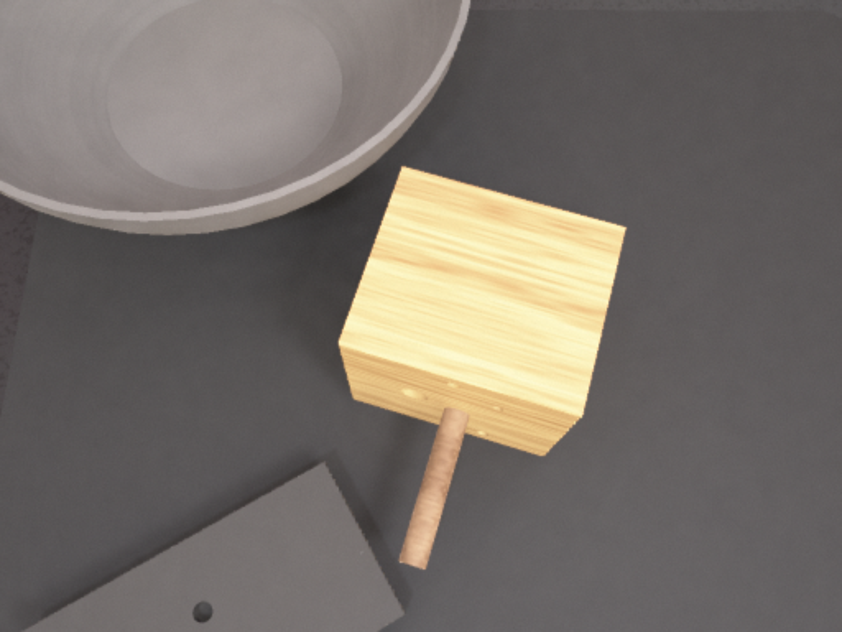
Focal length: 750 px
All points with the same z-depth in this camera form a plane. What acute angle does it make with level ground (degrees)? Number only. 21
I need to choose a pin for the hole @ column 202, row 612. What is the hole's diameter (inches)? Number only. 0.3
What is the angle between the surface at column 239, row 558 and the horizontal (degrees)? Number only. 0
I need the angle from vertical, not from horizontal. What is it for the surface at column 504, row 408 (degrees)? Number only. 0
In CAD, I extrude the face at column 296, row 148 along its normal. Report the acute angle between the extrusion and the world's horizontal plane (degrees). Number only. 90
